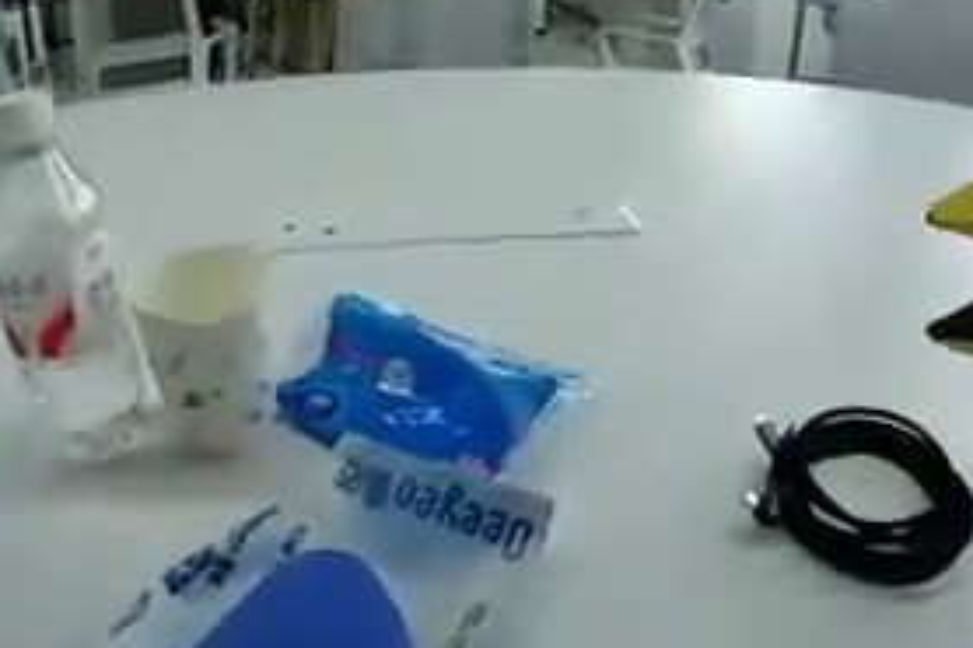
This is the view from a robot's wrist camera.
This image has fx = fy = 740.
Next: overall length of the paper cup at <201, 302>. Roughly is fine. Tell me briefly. It's 0.10 m long.
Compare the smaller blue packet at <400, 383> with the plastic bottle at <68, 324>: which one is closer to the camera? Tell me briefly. The plastic bottle is the nearer one.
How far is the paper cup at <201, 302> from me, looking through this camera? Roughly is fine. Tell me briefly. It's 0.30 m away.
